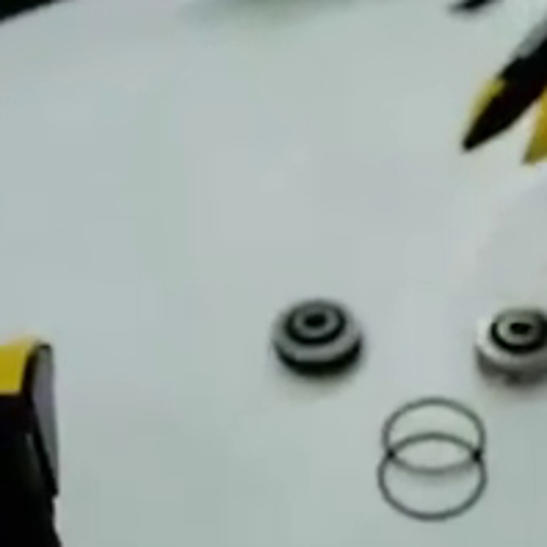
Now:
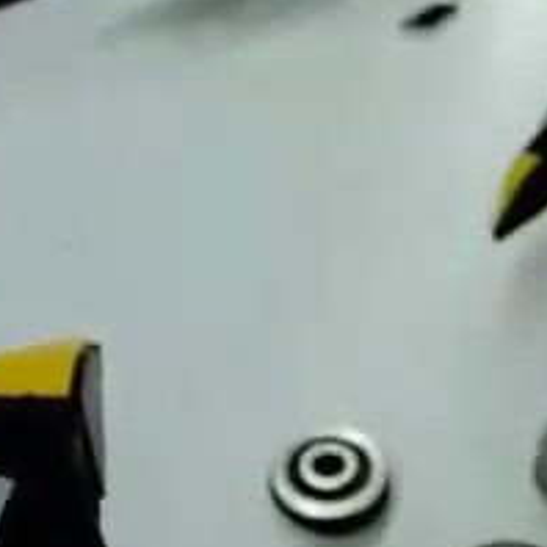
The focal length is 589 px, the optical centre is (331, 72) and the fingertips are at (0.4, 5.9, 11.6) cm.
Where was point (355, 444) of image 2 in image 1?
[336, 307]
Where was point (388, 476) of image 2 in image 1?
[359, 332]
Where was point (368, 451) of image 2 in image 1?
[346, 313]
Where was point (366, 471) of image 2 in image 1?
[343, 326]
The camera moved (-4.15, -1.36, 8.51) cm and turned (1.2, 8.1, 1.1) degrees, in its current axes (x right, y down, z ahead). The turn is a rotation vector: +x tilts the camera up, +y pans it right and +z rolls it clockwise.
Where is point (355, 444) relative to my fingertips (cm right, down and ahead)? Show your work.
In image 1: (336, 307)
Lens distortion: too large to triangulate
Estimated depth ≈ 18.5 cm
Right of the camera ≈ 0.9 cm
Down from the camera ≈ 13.6 cm
Offset = (right, down, depth) - fingertips = (0.9, 13.6, 18.5) - (0.4, 5.9, 11.6) = (0.5, 7.7, 6.9) cm
Between the fingers? no
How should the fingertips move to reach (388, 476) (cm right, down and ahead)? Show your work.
In image 1: (359, 332)
Lens distortion: too large to triangulate
Estimated depth ≈ 17.6 cm
Right of the camera ≈ 2.1 cm
Down from the camera ≈ 14.6 cm
Offset = (right, down, depth) - fingertips = (2.1, 14.6, 17.6) - (0.4, 5.9, 11.6) = (1.7, 8.7, 6.0) cm
Between the fingers? no
